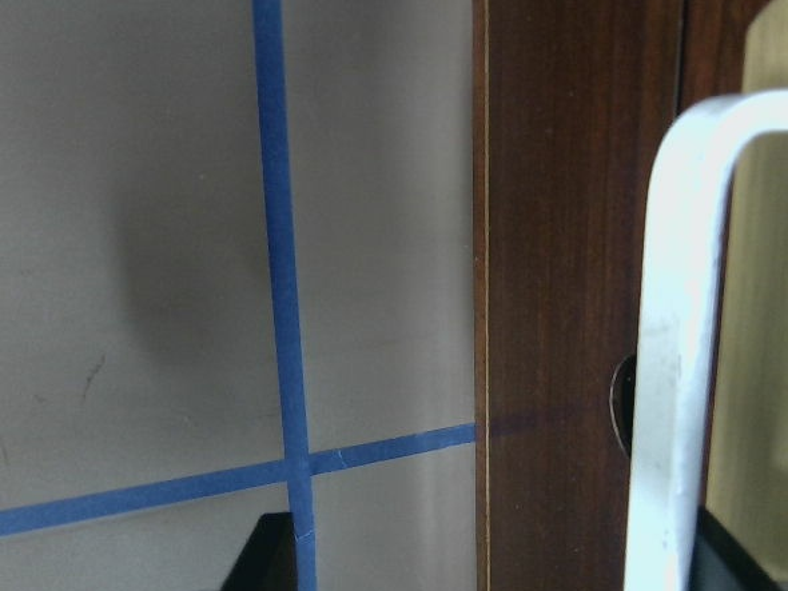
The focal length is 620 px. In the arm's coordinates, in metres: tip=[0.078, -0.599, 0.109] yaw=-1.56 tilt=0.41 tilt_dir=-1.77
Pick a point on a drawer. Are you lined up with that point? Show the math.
Drawer: at (561, 246)
Where the gripper would land: (357, 392)
Gap right in the picture ≈ 0.055 m
Gap up in the picture ≈ 0.064 m
Picture right, in the arm's axes = (cos(yaw), sin(yaw)) = (cos(-1.56), sin(-1.56)) = (0.011, -1.000)
Picture up, in the arm's axes = (-sin(yaw), cos(yaw)) = (1.000, 0.011)
Move = gap right × picture right + gap up × picture up = 0.055 × (0.011, -1.000) + 0.064 × (1.000, 0.011) = (0.065, -0.054) m
New position = tip + move = (0.078, -0.599) + (0.065, -0.054) = (0.143, -0.653) m
Distance to move = √(0.065² + (-0.054)²) = 0.085 m
Lined up (within 0.02 m)? 0.085 ≥ 0.02, so no
